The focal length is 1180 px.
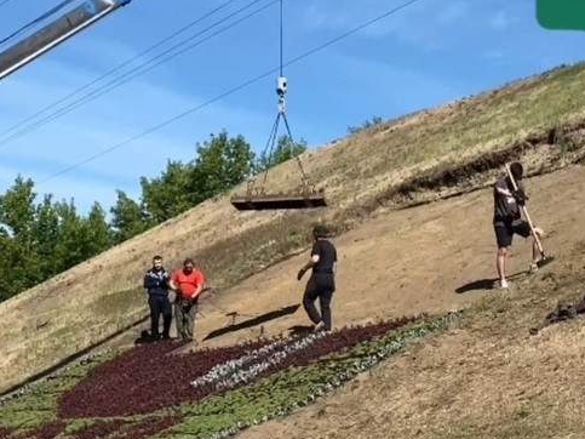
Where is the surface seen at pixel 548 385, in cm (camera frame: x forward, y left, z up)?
(1275, -273, -176)

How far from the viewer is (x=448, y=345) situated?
51.6ft

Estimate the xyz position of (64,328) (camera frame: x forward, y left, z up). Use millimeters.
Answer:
(32878, 6395, -3048)

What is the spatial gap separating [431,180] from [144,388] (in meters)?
12.9

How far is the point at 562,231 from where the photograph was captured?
21.7m

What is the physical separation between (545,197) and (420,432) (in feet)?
43.7

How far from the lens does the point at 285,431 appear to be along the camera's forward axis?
46.6 feet

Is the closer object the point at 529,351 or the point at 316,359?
the point at 529,351

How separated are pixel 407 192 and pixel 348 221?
1771 millimetres

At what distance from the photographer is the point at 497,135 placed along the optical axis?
1346 inches

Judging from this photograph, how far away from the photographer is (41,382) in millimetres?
25205

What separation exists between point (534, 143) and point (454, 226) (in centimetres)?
552

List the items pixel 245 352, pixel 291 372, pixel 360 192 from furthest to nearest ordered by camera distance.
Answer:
pixel 360 192, pixel 245 352, pixel 291 372

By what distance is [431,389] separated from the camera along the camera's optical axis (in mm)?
13924

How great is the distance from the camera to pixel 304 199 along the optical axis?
21.7 m

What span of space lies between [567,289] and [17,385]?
48.4 ft

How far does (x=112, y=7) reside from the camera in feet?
77.0

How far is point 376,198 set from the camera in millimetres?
32517

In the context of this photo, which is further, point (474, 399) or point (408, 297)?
point (408, 297)

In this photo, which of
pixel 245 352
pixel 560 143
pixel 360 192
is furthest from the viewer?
pixel 360 192

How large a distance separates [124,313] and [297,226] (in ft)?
19.5

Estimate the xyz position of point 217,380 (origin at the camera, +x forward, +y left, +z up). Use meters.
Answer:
(19.37, 1.24, -2.64)
